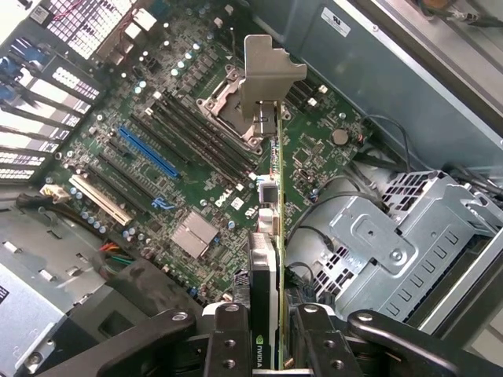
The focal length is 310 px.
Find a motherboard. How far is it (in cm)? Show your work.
Position in the image: (165, 169)
Edges: (111, 71), (290, 225)
Size in pixels = sqrt((290 - 111)^2 + (225 - 71)^2) = 236 px
Actual size: about 28.9 cm
Depth = focal length * actual size / size in pixels = 310 * 28.9 / 236 = 38.0 cm
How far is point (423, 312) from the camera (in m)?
0.308
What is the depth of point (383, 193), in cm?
40.0
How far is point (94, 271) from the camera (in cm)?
31.8
